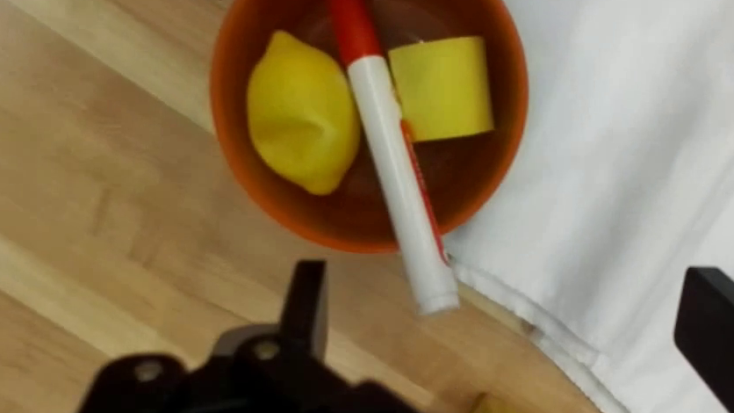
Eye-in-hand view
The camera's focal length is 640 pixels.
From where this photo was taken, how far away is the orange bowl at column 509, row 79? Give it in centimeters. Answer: ~24.5 cm
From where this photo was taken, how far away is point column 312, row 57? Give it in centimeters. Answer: ~25.4 cm
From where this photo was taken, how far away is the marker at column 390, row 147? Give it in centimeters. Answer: ~24.5 cm
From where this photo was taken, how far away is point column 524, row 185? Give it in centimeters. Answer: ~30.0 cm
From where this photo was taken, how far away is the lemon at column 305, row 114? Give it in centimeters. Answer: ~24.7 cm
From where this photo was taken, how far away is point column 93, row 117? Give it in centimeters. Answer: ~31.7 cm
